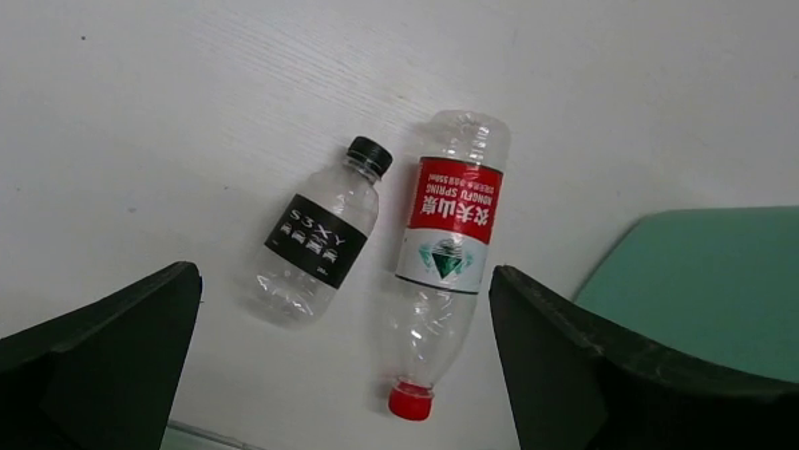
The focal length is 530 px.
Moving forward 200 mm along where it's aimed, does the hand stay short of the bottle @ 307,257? No
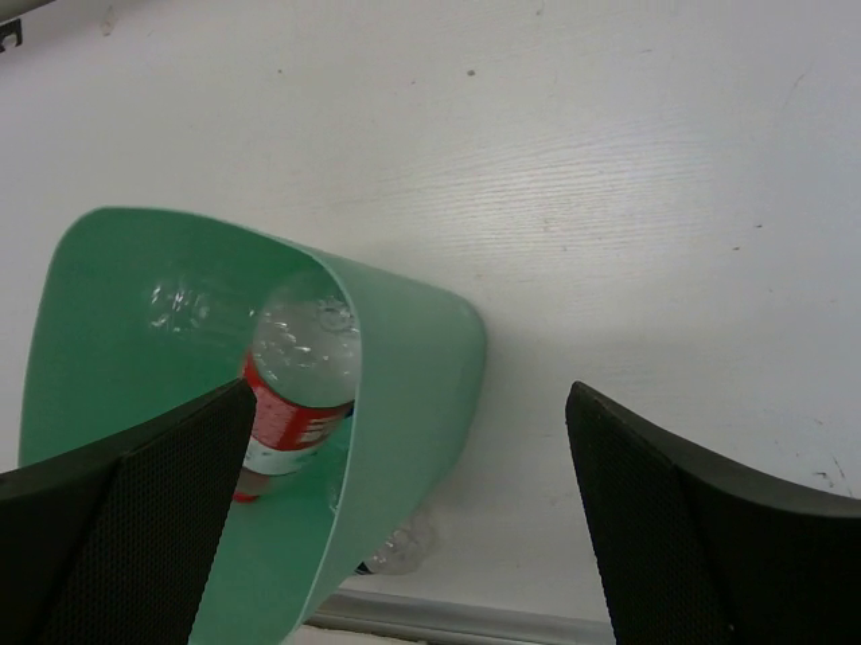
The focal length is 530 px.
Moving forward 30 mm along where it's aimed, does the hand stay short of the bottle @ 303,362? Yes
